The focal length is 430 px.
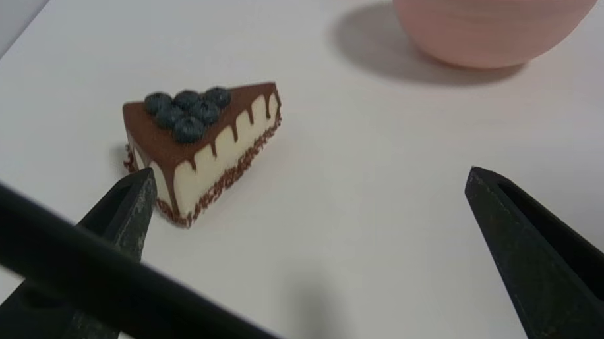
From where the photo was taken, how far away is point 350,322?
192 millimetres

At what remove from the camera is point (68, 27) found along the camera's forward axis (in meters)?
0.420

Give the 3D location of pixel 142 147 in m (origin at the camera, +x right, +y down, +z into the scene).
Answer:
(-0.085, -0.012, 0.221)

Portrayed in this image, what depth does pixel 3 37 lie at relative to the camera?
1.264 ft

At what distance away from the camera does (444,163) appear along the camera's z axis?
267 millimetres

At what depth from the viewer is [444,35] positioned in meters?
0.299

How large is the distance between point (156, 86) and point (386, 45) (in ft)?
0.641

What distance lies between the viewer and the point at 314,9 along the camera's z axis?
0.430 m

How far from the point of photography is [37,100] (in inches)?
12.87

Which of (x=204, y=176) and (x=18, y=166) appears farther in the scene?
(x=18, y=166)

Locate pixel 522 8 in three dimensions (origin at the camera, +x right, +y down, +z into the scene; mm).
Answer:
(131, -96, 265)

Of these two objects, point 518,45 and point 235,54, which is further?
point 235,54

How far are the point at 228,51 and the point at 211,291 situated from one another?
23.7 centimetres

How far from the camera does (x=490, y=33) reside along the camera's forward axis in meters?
0.284

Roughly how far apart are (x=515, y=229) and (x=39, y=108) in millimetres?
339

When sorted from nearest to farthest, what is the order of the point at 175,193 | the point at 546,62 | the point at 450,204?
1. the point at 175,193
2. the point at 450,204
3. the point at 546,62

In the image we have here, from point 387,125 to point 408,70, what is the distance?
0.073 m
